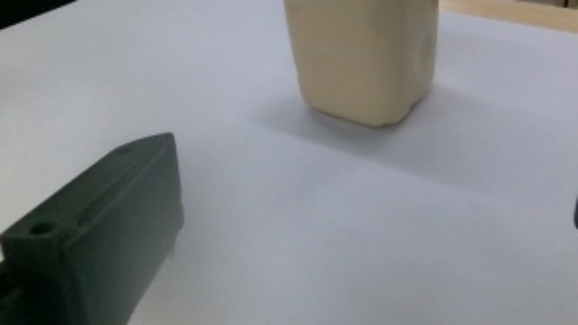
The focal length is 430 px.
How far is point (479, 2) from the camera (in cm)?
49.7
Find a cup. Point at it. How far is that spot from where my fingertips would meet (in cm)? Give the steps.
Where the fingertips would meet: at (373, 145), depth ≈ 11.2 cm
Cup: at (363, 10), depth ≈ 23.5 cm
Forward = object depth − fingertip depth = 23.5 − 11.2 = 12.3 cm
Right of the fingertips ≈ 0.4 cm
Down from the fingertips ≈ -6.7 cm
Total distance = √(forward² + right² + down²) = √(12.3² + 0.4² + (-6.7)²) = 14.0 cm
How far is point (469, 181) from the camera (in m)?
0.248
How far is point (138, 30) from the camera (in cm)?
46.5
